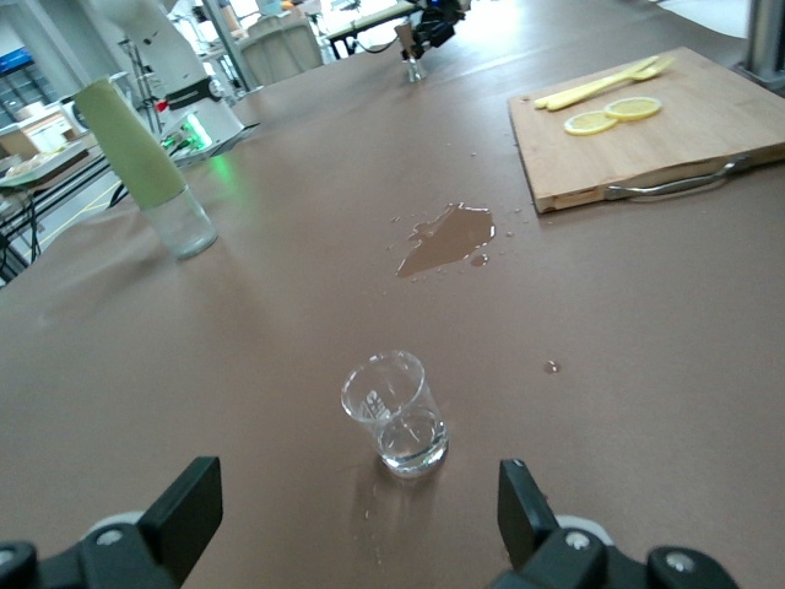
For the jaws to reach the puddle at [461, 230], they need to travel 8.1 centimetres right, 8.9 centimetres up and 32.8 centimetres forward.
Measured left/right from the fingertips, the cup at [399, 414] sits 1.4 centimetres right.
The cup at [399, 414] sits 25.1 centimetres from the camera.
